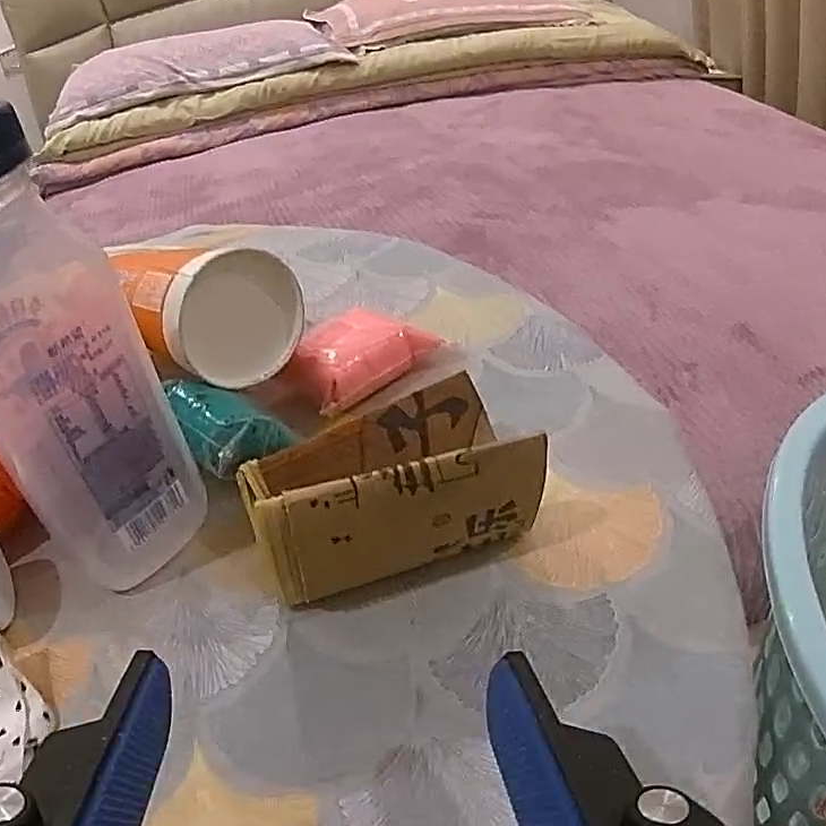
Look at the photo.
> Can u tell how long the cardboard box @ (407, 484) is
8.2cm.
> In this image, which is closer: the cardboard box @ (407, 484) or the pink packet?
The cardboard box.
